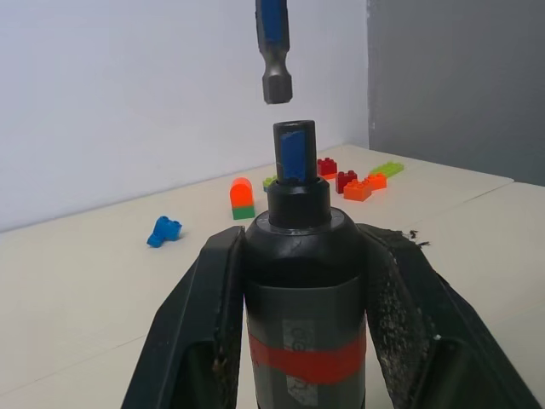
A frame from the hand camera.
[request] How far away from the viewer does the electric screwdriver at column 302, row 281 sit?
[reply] It's 7.9 cm away.
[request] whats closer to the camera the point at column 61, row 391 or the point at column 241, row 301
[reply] The point at column 241, row 301, by the look of it.
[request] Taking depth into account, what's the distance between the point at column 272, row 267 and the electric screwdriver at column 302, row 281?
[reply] Looks like 0.8 cm.
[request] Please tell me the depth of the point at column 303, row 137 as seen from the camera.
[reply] About 8.1 cm from the camera.
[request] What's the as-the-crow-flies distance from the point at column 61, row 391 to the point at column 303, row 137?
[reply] My estimate is 26.4 cm.
